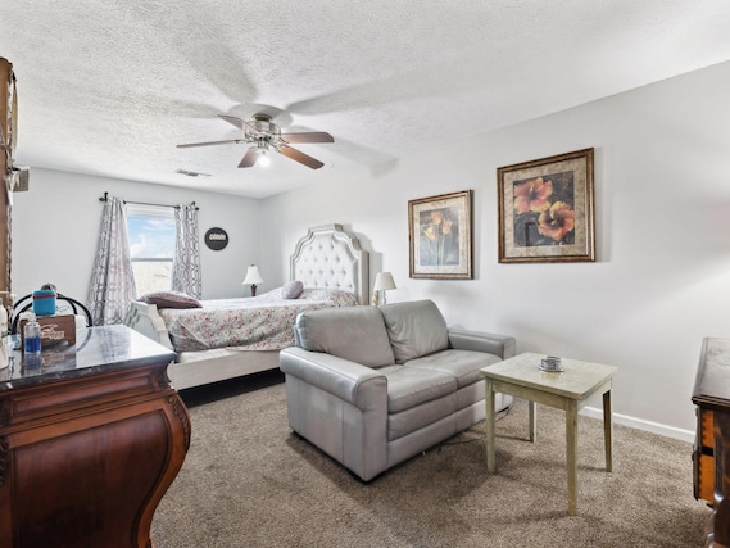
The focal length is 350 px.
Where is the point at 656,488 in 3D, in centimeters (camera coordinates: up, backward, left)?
(-114, -184, -155)

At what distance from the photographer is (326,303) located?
4.23 m

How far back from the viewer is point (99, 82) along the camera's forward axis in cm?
237

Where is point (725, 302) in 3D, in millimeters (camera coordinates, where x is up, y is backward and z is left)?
(-177, -2161, -2266)

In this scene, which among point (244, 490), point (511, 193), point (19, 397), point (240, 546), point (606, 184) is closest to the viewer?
point (19, 397)

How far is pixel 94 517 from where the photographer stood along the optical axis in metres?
1.17

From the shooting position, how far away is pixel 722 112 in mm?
2157

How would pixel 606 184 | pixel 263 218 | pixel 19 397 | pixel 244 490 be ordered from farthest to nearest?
1. pixel 263 218
2. pixel 606 184
3. pixel 244 490
4. pixel 19 397

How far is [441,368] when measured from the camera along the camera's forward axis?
2.45m

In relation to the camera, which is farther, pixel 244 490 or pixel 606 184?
pixel 606 184

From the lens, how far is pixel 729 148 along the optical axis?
2137 mm

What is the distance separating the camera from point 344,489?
1.92 meters

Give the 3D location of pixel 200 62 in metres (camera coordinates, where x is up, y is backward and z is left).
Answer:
(1.26, -2.13, 0.97)

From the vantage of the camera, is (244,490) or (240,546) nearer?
(240,546)

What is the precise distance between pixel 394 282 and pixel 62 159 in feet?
12.8

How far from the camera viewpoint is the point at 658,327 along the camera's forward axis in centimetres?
241

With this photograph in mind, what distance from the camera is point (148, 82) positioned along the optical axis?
2.38 meters

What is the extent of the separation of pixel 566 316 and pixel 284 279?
4.29m

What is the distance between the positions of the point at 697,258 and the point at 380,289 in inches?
99.4

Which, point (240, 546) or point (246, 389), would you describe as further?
point (246, 389)

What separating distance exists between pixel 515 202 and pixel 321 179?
2836mm

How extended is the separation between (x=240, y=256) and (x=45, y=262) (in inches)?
97.3

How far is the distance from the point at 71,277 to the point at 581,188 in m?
5.75
